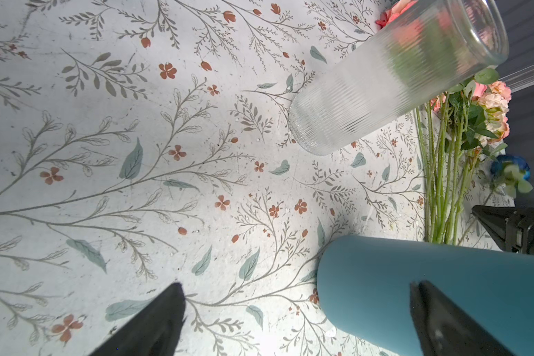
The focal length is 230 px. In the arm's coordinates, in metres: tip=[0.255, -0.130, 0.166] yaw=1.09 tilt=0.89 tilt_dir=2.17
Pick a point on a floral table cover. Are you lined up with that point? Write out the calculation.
Floral table cover: pixel (143, 177)
Spot straight below the gripper: (214, 262)
Offset right in the picture ≈ -0.068 m
Offset up in the picture ≈ 0.070 m
Picture right, in the arm's axes = (cos(yaw), sin(yaw)) = (cos(1.09), sin(1.09)) = (0.462, 0.887)
Picture up, in the arm's axes = (-sin(yaw), cos(yaw)) = (-0.887, 0.462)
Move = offset right × picture right + offset up × picture up = -0.068 × (0.462, 0.887) + 0.070 × (-0.887, 0.462) = (-0.094, -0.028) m
Target = tip + move = (0.255, -0.130) + (-0.094, -0.028) = (0.161, -0.158) m
Length of the move = √((-0.094)² + (-0.028)²) = 0.098 m
Lined up (within 0.02 m)? 0.098 ≥ 0.02, so no
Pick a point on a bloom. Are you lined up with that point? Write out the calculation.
Bloom: pixel (53, 177)
Spot straight below the gripper: (214, 262)
Offset right in the picture ≈ -0.125 m
Offset up in the picture ≈ 0.064 m
Picture right, in the arm's axes = (cos(yaw), sin(yaw)) = (cos(1.09), sin(1.09)) = (0.462, 0.887)
Picture up, in the arm's axes = (-sin(yaw), cos(yaw)) = (-0.887, 0.462)
Move = offset right × picture right + offset up × picture up = -0.125 × (0.462, 0.887) + 0.064 × (-0.887, 0.462) = (-0.115, -0.081) m
Target = tip + move = (0.255, -0.130) + (-0.115, -0.081) = (0.140, -0.211) m
Length of the move = √((-0.115)² + (-0.081)²) = 0.141 m
Lined up (within 0.02 m)? 0.141 ≥ 0.02, so no
